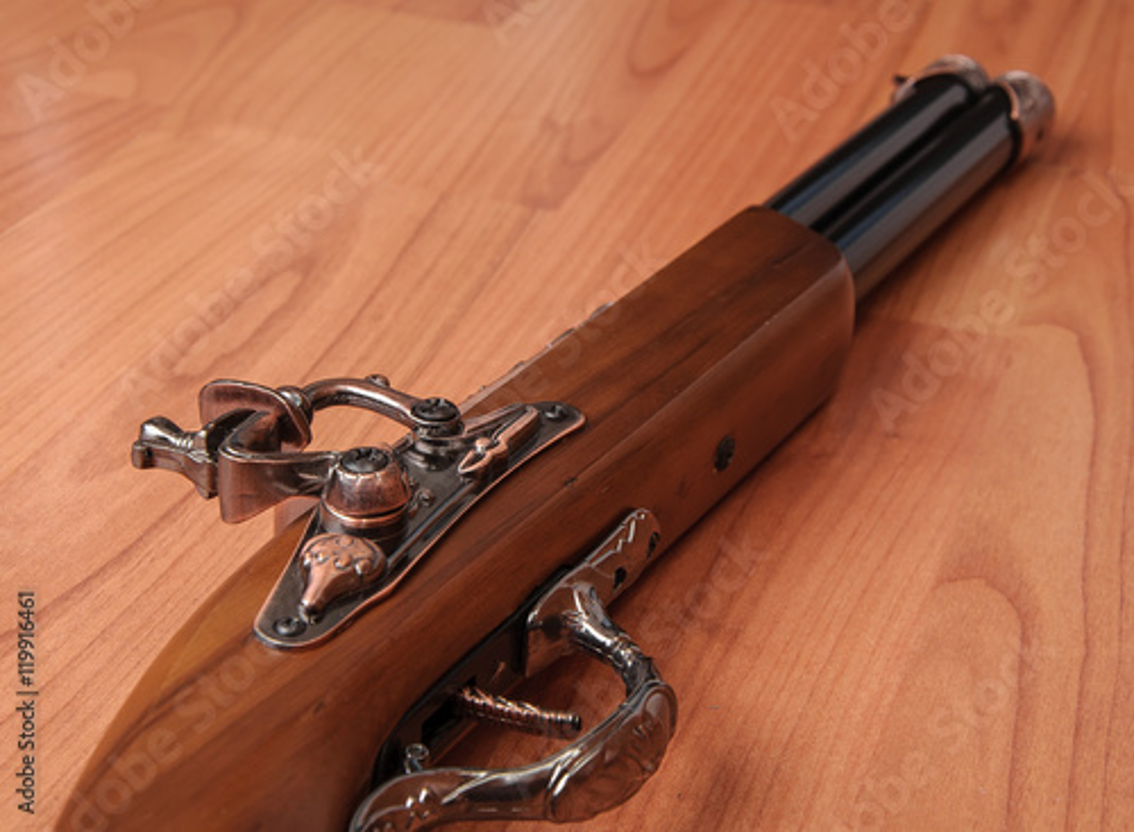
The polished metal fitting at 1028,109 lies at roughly 23.7 inches from the camera.
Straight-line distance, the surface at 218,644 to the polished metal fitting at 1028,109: 11.7 inches.
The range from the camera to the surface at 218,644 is 16.0 inches.
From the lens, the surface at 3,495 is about 19.1 inches away.
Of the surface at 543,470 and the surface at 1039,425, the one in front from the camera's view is the surface at 543,470.
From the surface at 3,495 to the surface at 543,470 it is 4.9 inches.
